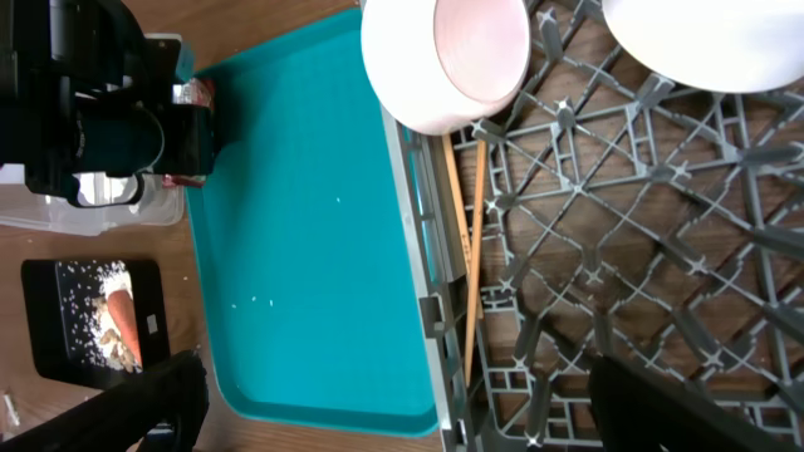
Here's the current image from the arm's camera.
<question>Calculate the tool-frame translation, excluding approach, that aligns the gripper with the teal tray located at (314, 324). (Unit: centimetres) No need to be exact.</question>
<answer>9 left and 21 down</answer>
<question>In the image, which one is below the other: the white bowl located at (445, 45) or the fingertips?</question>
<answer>the fingertips</answer>
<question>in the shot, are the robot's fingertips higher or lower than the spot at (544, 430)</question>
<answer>higher</answer>
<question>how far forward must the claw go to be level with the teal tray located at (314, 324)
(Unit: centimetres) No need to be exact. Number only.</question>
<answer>29</answer>
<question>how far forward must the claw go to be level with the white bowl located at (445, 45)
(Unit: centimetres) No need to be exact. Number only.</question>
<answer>18</answer>
